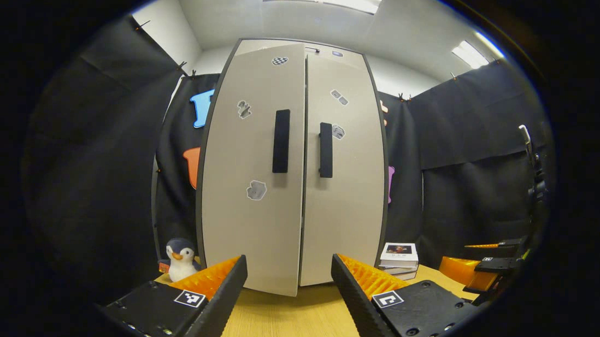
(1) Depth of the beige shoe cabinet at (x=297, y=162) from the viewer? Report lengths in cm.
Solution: 37.3
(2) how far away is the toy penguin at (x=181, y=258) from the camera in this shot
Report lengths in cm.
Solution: 42.5
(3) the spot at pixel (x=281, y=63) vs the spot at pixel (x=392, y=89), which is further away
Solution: spot at pixel (x=392, y=89)
